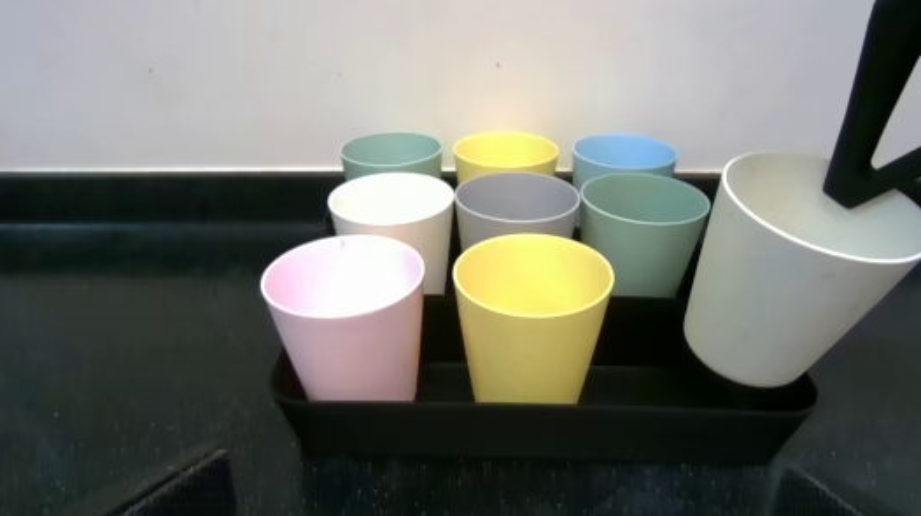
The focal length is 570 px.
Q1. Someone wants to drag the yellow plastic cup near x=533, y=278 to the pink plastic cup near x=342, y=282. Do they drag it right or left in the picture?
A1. Left

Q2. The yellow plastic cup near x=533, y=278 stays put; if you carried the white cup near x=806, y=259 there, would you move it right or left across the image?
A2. Left

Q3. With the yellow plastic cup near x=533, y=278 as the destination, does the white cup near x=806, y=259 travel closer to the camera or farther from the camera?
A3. Farther

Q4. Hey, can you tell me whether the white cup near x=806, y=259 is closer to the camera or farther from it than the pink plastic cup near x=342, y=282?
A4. Closer

